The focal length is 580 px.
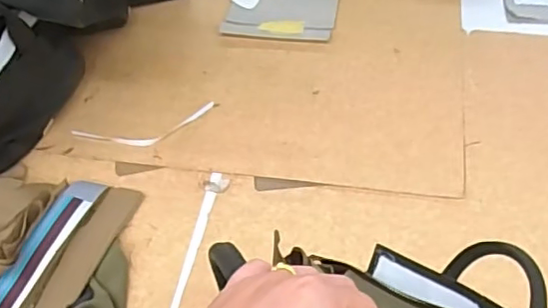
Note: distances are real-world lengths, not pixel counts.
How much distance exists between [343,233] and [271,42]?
0.362 metres

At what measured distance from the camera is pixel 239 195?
0.739 meters

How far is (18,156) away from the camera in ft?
2.580

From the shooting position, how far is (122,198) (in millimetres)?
742

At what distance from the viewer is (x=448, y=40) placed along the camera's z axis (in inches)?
34.95

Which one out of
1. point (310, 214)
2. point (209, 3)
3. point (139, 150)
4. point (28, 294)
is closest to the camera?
point (28, 294)

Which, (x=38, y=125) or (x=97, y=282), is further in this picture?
(x=38, y=125)

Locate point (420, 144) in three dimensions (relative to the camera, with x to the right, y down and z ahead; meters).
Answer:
(0.196, -0.013, 0.767)

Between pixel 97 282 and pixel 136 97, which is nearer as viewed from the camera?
pixel 97 282

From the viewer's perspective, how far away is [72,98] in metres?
0.852

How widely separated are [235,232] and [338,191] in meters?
0.142

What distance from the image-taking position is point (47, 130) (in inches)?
32.27

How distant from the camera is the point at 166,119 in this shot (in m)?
0.828

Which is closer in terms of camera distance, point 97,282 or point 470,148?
point 97,282

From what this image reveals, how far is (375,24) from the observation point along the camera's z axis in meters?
0.919

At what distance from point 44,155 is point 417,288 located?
0.547 metres

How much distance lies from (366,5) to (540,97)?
0.311 metres

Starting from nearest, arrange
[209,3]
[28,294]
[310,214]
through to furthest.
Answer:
[28,294] < [310,214] < [209,3]

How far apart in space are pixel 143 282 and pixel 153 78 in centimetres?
33.9

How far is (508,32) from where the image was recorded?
2.920ft

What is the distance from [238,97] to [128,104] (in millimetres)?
161

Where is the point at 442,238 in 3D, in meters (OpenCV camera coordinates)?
(0.201, 0.101, 0.685)

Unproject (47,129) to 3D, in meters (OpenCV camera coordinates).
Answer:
(-0.320, -0.034, 0.820)
